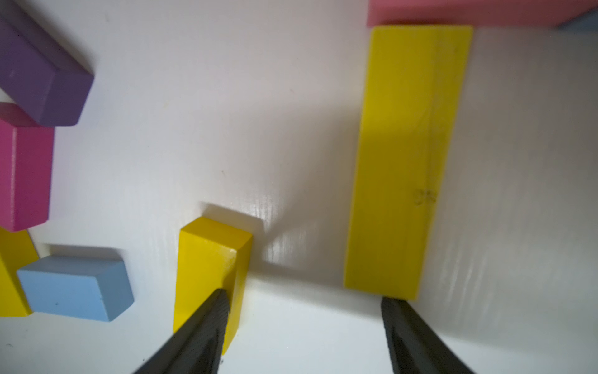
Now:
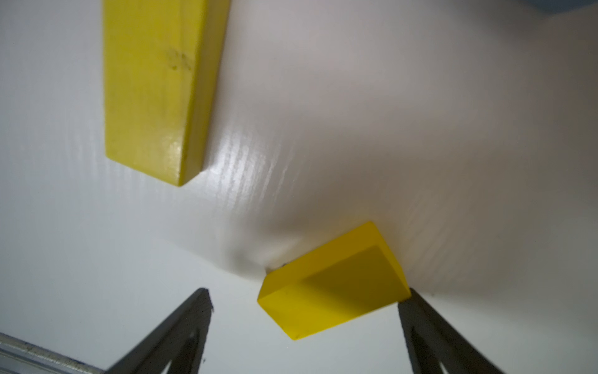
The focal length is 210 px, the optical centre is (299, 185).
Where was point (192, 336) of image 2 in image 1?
on the gripper
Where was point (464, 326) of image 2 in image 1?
out of view
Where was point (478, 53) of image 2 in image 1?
out of view
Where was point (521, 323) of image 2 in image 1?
out of view
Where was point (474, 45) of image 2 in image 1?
out of view
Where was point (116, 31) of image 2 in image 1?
[365, 190]
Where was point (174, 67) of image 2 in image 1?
[418, 203]
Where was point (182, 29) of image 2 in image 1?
[428, 172]
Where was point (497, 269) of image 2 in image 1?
out of view
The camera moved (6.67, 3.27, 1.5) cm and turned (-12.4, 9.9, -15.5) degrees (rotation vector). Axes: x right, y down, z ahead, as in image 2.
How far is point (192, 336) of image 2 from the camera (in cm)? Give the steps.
Match in image 1: it moves with the camera, so can't triangulate
Depth by eye ≈ 8.5 cm
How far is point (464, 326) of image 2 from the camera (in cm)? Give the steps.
Match in image 1: out of view, so can't triangulate
Depth by eye ≈ 11.0 cm
